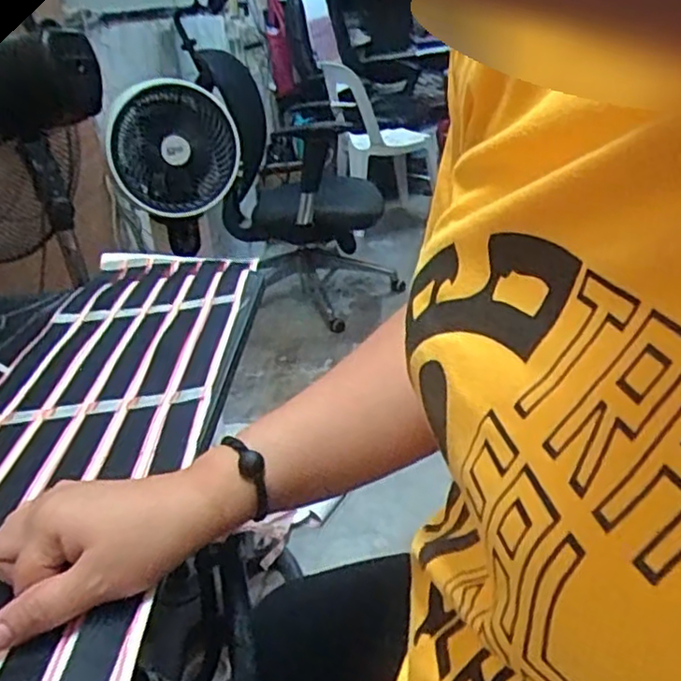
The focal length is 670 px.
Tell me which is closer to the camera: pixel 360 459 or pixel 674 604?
pixel 674 604

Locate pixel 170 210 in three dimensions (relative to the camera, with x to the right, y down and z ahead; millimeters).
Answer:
(-323, -248, 1283)

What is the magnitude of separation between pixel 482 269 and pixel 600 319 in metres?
0.065

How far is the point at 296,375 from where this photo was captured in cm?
203.3

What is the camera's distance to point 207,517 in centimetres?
36.4

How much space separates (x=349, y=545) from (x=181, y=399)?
0.850 metres

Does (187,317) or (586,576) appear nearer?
(586,576)

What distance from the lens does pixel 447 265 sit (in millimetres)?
267

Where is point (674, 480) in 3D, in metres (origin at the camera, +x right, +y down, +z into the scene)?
(0.071, 0.030, 0.144)

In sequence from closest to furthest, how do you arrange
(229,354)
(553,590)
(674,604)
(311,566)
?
1. (674,604)
2. (553,590)
3. (229,354)
4. (311,566)

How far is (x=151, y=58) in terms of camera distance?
2169 millimetres

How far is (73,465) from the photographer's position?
48.2 cm

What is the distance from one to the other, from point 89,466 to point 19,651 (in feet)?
0.506

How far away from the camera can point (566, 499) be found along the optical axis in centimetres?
16.5

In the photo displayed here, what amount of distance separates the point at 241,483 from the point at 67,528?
0.091 m

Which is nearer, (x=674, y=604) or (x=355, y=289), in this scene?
(x=674, y=604)

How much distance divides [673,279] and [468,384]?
0.080m

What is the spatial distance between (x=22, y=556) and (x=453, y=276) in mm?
265

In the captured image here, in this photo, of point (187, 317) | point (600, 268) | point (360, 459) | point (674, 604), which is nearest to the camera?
point (674, 604)

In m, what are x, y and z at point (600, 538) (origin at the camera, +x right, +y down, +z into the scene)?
(0.059, 0.045, 0.153)

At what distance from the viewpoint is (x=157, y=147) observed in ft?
4.184

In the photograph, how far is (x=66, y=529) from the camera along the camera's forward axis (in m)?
0.340

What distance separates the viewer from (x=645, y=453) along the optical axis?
152 millimetres
